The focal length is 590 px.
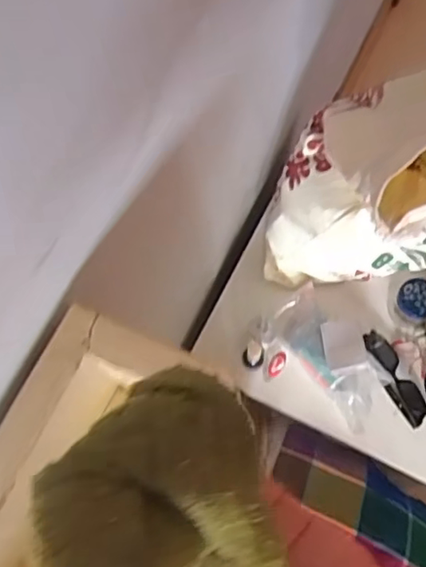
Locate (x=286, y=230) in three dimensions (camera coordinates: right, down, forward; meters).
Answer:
(0.098, -0.070, 0.765)

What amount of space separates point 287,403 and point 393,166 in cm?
39.5

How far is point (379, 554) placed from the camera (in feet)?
2.247

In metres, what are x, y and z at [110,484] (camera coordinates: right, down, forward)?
(-0.029, 0.057, 0.169)

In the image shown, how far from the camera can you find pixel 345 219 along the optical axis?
671mm

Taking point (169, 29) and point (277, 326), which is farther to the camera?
point (277, 326)

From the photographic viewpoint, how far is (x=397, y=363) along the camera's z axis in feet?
2.588

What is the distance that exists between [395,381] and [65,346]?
53.6cm

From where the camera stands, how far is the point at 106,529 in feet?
0.524

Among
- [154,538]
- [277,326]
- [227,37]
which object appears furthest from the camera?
[277,326]

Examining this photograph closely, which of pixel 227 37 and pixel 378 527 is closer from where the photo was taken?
pixel 227 37

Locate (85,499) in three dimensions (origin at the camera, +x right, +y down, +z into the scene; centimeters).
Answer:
(-3.5, 6.0, 16.6)

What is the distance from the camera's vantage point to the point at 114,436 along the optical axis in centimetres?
17.8

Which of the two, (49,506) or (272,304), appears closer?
(49,506)

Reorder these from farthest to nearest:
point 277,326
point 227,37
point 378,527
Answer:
1. point 277,326
2. point 378,527
3. point 227,37

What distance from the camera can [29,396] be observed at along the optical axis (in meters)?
0.339

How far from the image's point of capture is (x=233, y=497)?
0.163m

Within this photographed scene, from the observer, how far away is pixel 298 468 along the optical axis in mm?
738

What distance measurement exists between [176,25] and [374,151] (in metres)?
0.269

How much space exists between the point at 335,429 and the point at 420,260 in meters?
0.267

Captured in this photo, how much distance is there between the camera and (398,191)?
54.9cm

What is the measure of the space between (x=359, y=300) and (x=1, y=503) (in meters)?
0.594

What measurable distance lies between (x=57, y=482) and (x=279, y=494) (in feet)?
0.289
